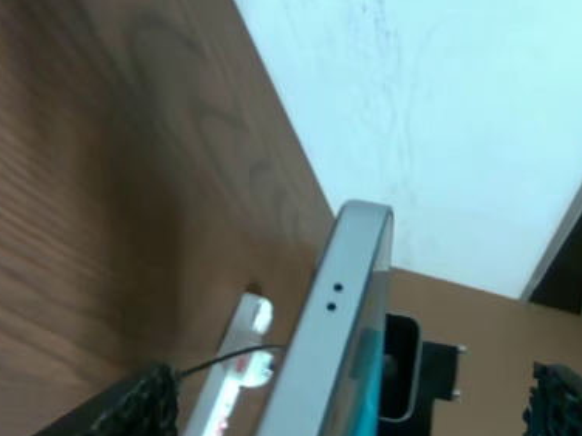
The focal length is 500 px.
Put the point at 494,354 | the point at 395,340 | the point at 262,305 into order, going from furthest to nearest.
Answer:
the point at 494,354, the point at 262,305, the point at 395,340

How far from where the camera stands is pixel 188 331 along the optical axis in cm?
55.9

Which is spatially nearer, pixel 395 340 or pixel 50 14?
pixel 395 340

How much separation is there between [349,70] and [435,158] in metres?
0.169

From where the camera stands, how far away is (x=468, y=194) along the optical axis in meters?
0.654

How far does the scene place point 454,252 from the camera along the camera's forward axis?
87.8 cm

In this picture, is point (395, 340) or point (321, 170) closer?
point (395, 340)

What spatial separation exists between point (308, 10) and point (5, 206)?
0.287 m

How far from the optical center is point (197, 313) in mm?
566

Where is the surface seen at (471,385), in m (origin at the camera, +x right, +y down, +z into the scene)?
(0.339, 0.316, 0.913)

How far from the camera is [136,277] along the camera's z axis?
0.454 m

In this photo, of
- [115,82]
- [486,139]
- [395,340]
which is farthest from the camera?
[486,139]

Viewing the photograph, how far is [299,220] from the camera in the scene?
776 millimetres

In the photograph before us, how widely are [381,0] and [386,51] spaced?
0.063 m

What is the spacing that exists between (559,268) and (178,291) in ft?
2.060

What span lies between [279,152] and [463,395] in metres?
0.596

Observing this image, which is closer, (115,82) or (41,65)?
(41,65)

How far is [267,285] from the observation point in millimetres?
725

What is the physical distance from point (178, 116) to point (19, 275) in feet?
0.590

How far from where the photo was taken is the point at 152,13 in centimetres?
38.8

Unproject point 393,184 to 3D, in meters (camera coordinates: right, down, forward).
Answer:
(0.149, -0.048, 0.715)

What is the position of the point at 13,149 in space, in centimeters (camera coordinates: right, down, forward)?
(-16.3, -4.1, 31.7)

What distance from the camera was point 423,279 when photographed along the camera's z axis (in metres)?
1.040
